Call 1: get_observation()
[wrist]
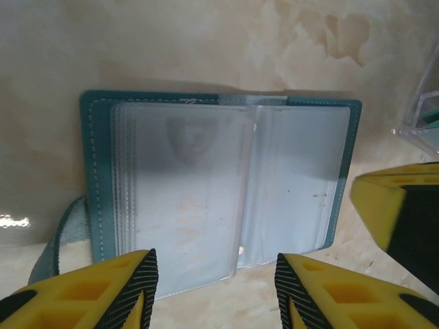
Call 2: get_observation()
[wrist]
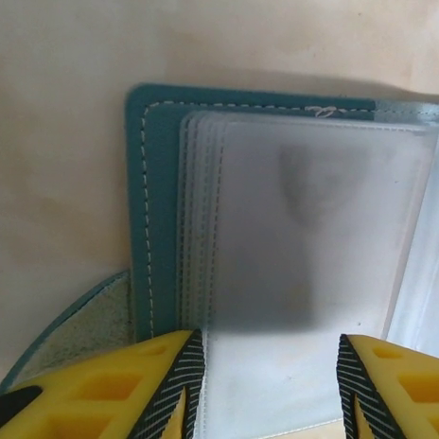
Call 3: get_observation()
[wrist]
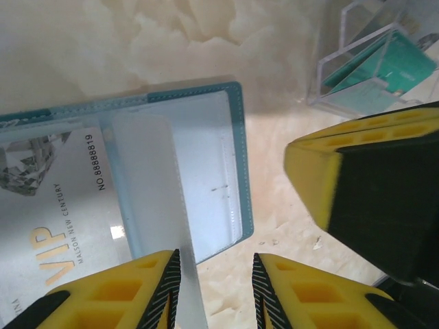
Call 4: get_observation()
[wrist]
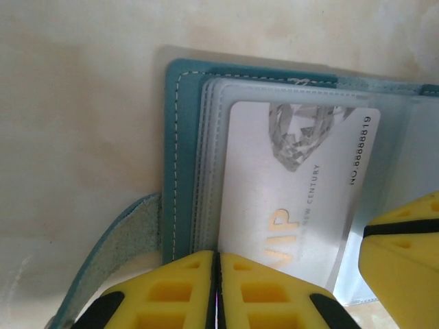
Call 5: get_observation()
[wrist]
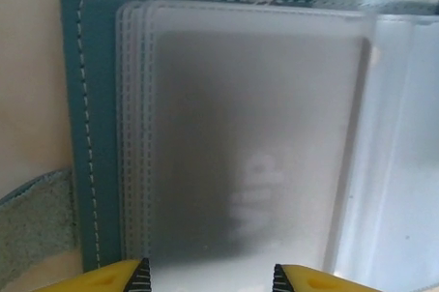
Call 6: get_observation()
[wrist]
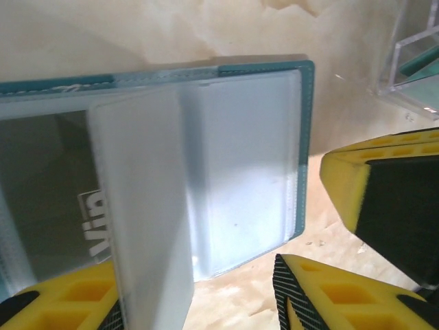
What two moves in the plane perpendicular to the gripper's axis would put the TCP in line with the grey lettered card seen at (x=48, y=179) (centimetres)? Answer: Left: 5.5 centimeters; up: 3.1 centimeters
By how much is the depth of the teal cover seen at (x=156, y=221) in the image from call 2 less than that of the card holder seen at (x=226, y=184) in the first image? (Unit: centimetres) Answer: 5.4 centimeters
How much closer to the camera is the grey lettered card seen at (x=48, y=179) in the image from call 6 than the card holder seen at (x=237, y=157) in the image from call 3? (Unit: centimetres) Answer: 8.0 centimeters
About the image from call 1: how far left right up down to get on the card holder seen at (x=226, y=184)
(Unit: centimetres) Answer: Right: 0.5 centimeters; up: 0.6 centimeters
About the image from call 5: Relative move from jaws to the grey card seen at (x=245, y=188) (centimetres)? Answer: Right: 0.8 centimeters; up: 2.0 centimeters; forward: 1.2 centimeters
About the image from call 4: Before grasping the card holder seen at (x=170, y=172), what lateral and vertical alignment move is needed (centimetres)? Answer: Left: 1.4 centimeters; up: 3.5 centimeters
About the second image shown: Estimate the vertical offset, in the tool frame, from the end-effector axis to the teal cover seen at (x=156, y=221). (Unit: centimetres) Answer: Up: 3.6 centimeters
